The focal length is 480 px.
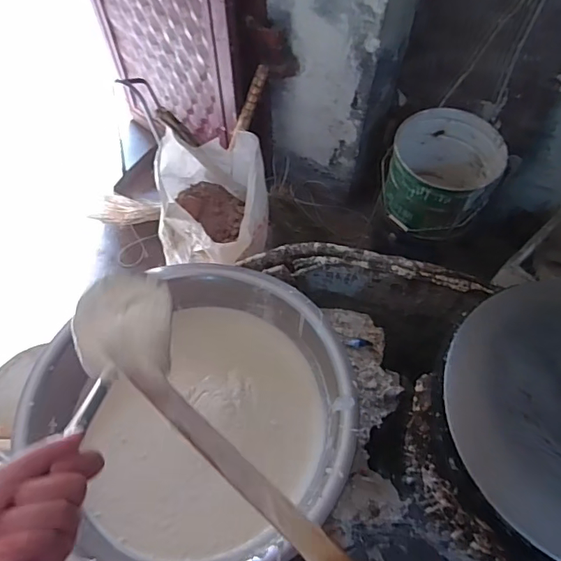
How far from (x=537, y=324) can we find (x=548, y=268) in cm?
99.1

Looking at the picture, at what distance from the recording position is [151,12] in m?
1.572

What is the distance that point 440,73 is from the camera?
4.982 feet

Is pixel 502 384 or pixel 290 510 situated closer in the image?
pixel 290 510

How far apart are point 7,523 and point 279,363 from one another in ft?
1.954

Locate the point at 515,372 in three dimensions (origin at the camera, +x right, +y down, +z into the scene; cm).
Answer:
(32.2, 12.6, 65.4)

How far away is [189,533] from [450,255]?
1.435 meters

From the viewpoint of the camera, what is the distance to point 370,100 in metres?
1.507

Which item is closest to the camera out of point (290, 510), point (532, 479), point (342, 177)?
point (290, 510)

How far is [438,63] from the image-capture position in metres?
1.501

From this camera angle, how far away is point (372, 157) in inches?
69.99

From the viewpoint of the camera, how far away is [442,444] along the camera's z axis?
0.621 metres

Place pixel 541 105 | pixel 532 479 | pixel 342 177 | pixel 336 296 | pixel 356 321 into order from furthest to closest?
pixel 342 177 → pixel 541 105 → pixel 336 296 → pixel 356 321 → pixel 532 479

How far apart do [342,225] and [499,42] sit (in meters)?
0.879

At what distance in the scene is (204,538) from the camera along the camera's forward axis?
0.729 m

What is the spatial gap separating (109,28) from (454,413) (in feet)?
6.263

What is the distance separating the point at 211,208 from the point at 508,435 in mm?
1002

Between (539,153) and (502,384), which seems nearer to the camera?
(502,384)

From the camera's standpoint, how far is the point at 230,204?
140.8cm

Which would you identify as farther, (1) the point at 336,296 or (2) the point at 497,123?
(2) the point at 497,123

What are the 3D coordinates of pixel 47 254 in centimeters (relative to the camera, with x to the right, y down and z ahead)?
(-122.5, -13.6, 250.5)

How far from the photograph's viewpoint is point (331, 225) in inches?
77.09

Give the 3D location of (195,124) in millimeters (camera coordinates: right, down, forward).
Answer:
(-325, -597, 1830)
